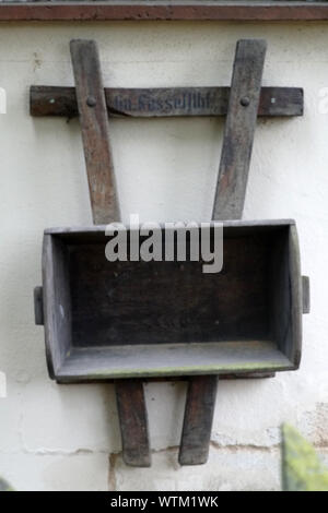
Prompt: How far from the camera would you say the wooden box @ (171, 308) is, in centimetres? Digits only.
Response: 205.8

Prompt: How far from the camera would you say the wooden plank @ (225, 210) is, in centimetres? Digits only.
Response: 195.8

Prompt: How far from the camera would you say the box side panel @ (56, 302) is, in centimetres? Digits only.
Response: 191.4

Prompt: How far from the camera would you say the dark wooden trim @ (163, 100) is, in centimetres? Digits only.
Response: 200.1

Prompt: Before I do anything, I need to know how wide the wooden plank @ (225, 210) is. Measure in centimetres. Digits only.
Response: 5.7

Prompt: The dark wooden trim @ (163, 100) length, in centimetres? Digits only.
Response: 60.3

